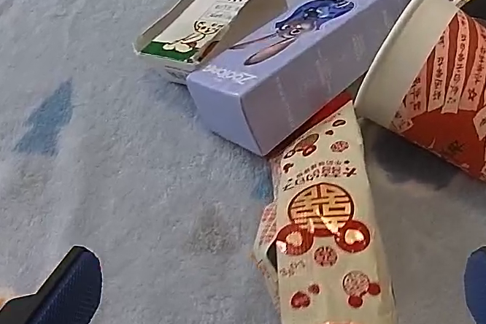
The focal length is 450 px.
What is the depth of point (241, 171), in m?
0.203
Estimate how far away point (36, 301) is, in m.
0.082
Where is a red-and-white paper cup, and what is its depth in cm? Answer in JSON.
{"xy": [444, 83], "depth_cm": 16.5}
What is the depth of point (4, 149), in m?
0.211
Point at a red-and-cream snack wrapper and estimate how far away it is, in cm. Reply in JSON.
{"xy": [338, 320], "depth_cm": 12.2}
